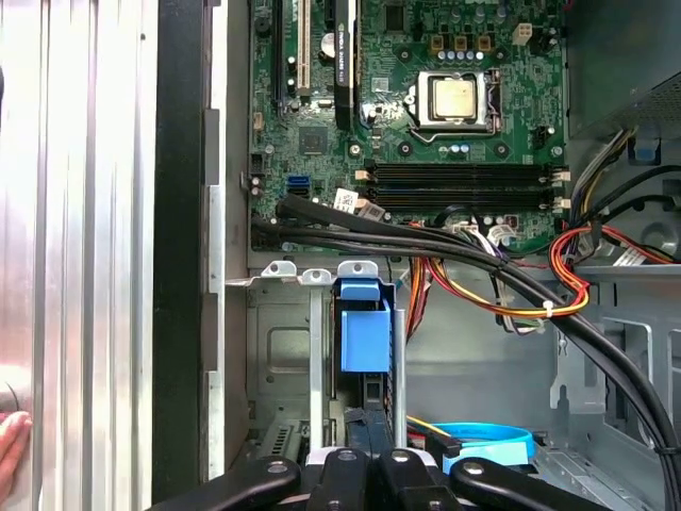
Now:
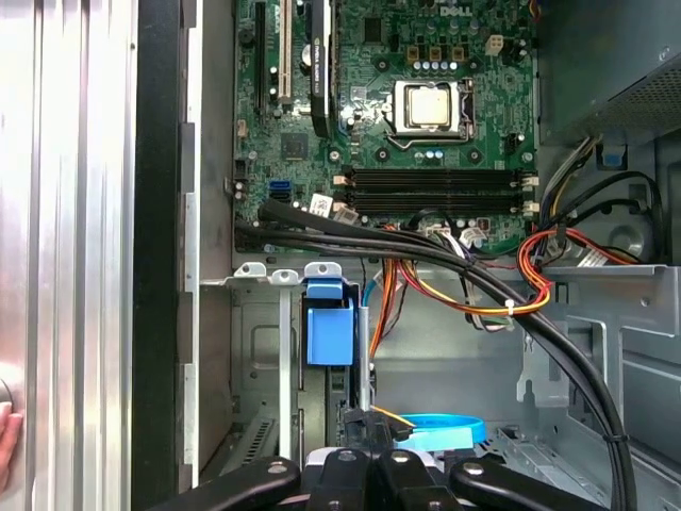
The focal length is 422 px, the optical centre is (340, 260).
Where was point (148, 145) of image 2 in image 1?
[169, 132]
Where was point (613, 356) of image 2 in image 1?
[660, 361]
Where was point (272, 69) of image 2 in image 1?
[290, 59]
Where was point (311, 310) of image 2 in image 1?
[345, 312]
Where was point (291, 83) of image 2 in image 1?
[310, 74]
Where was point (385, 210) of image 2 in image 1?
[408, 206]
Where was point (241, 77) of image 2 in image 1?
[256, 67]
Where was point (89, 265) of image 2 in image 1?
[99, 264]
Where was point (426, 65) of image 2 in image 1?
[451, 55]
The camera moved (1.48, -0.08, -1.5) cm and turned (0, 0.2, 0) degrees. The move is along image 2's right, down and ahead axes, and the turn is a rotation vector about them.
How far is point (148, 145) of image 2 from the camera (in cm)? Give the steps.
Match in image 1: (169, 132)
Lens distortion: small
With the camera's turn undone = (169, 132) rotated by (0, -0.2, 0) degrees = (167, 132)
Parallax in x = 167 - 148 = 19 px
Pixels from centre = 167 - 340 = -173 px
Depth = (focal length * move right - pixels from centre * move ahead) / parallax = (422 * 1.48 - (-173) * (-1.5)) / 19 = (624.56 - 259.5) / 19 = 365.06 / 19 = 19.2 cm
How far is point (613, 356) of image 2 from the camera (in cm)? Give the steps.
Match in image 1: (660, 361)
Lens distortion: small
With the camera's turn undone = (660, 361) rotated by (0, -0.2, 0) degrees = (658, 361)
Parallax in x = 658 - 613 = 45 px
Pixels from centre = 658 - 340 = 318 px
Depth = (focal length * move right - pixels from centre * move ahead) / parallax = (422 * 1.48 - 318 * (-1.5)) / 45 = (624.56 - (-477)) / 45 = 1101.56 / 45 = 24.5 cm
